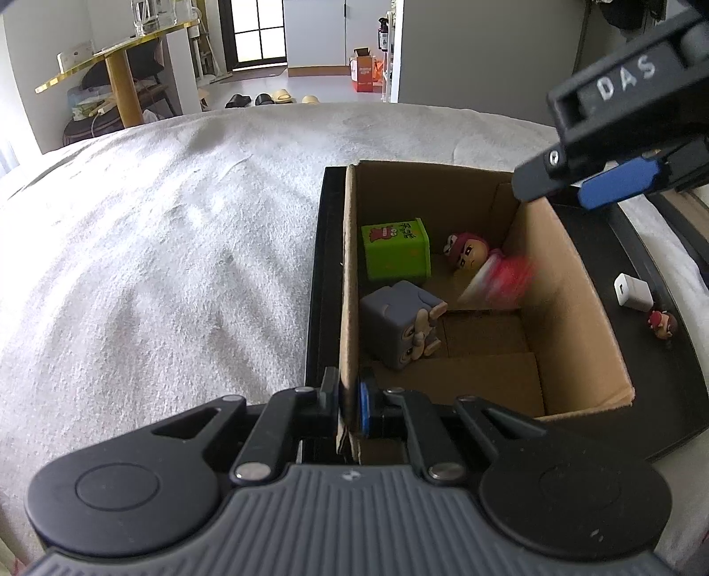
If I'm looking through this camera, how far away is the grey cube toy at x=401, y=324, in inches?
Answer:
7.4 in.
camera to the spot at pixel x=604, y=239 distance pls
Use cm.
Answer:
32.5 cm.
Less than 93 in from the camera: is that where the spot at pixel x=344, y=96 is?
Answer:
Yes.
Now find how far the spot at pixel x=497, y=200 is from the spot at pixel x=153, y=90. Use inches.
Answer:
57.8 in.
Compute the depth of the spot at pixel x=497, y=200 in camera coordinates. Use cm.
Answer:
23.3 cm.
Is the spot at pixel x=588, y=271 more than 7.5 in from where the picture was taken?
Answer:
Yes.
